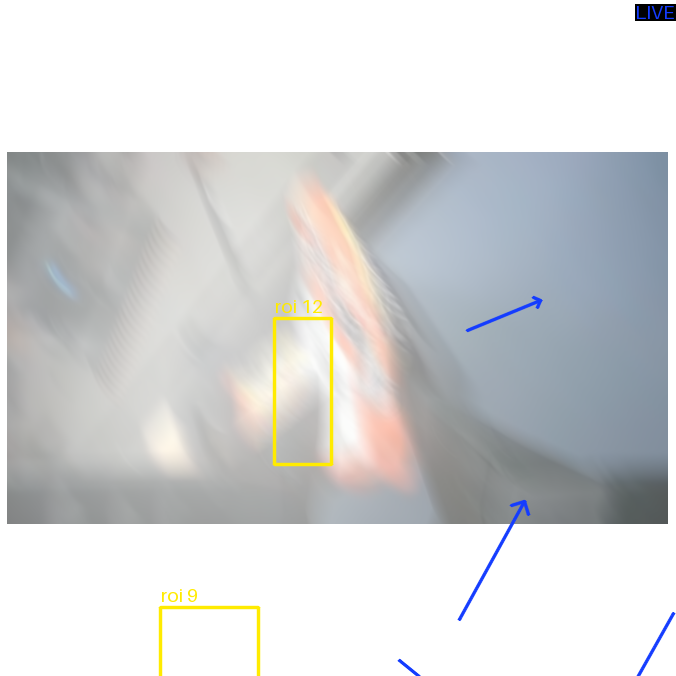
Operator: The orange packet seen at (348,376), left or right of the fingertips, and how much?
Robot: Left 0.7 cm.
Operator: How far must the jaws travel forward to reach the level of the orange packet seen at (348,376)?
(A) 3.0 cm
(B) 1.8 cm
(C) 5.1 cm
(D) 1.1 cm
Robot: A
